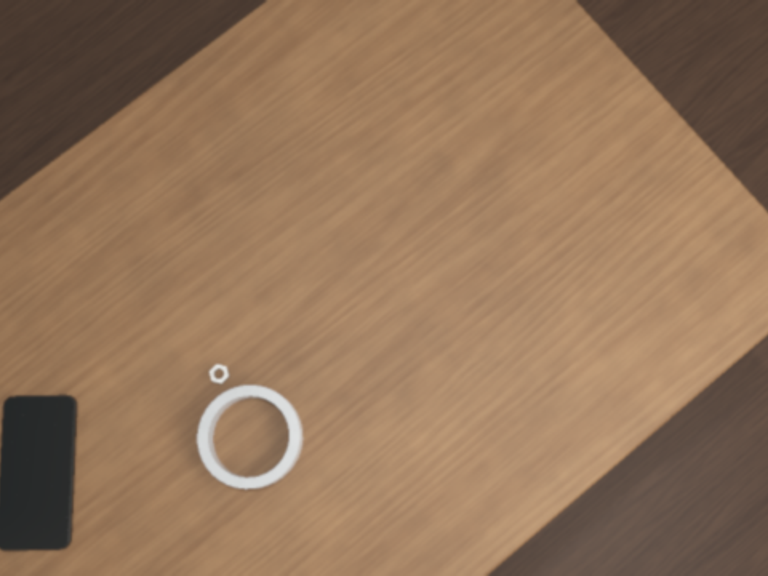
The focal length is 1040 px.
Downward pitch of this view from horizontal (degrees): 79
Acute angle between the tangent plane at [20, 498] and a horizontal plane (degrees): 0
